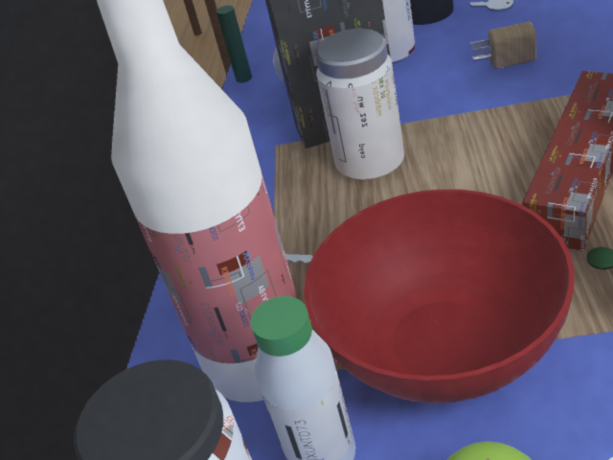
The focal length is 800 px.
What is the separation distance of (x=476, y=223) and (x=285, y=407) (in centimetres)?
20.4

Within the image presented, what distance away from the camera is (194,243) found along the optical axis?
43.5 cm

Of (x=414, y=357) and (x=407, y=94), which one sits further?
(x=407, y=94)

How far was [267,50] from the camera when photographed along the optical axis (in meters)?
0.89

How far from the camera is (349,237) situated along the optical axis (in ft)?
1.80

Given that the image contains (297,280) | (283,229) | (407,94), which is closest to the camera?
(297,280)

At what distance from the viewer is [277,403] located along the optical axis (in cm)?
42.7

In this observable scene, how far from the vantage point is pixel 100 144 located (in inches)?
43.73

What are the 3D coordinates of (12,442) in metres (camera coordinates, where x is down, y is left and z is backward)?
(0.227, 0.314, -0.856)

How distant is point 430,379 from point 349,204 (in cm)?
25.1

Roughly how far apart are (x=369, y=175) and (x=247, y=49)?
30.7cm

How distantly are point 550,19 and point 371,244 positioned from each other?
40.5cm

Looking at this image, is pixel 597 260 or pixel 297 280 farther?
pixel 297 280

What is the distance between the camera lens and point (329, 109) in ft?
2.10

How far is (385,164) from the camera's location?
0.67 metres

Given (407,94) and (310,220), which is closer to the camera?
(310,220)

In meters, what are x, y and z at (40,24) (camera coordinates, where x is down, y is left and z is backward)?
(-0.251, 0.325, -0.977)

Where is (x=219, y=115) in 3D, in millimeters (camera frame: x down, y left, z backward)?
(-59, 45, -412)

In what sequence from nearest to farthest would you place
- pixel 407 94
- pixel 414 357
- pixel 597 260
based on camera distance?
pixel 414 357 → pixel 597 260 → pixel 407 94

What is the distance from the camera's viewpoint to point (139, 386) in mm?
385

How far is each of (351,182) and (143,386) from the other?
34.0cm

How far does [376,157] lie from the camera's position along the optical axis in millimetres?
658

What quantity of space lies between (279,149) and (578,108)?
0.864ft
